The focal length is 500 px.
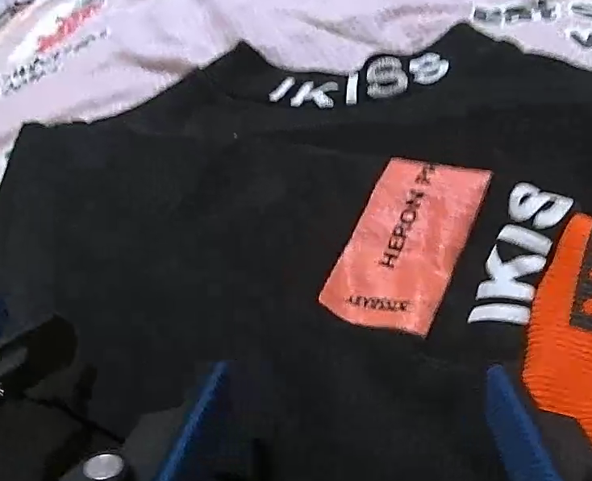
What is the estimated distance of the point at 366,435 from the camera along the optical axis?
0.128 meters

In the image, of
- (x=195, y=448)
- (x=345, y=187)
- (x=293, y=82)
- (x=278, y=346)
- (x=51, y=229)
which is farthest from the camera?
(x=293, y=82)

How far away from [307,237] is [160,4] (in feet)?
1.076

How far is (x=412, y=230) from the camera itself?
167mm

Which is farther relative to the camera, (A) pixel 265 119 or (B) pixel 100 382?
(A) pixel 265 119

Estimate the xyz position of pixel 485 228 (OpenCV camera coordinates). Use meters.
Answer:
(0.063, -0.004, 0.157)

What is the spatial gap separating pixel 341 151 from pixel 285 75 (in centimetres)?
8.4

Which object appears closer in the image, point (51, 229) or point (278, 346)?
point (278, 346)

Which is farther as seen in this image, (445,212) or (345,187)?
(345,187)

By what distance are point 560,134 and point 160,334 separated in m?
0.168

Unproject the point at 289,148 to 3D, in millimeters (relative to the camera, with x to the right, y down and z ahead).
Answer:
(-3, -40, 212)

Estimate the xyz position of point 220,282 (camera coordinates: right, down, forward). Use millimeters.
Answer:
(-28, 15, 178)

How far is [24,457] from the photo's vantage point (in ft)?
0.542

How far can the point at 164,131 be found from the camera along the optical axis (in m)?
0.255

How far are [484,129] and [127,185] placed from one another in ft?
0.526

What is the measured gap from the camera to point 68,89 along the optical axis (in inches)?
14.31

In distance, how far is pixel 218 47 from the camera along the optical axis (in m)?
0.312

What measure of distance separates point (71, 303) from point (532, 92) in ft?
0.712

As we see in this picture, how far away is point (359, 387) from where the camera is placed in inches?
5.41

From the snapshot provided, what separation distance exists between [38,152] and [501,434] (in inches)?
10.77

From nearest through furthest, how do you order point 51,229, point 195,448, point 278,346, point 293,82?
point 195,448
point 278,346
point 51,229
point 293,82

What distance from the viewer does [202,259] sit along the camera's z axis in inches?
7.38

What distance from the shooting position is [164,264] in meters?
0.191
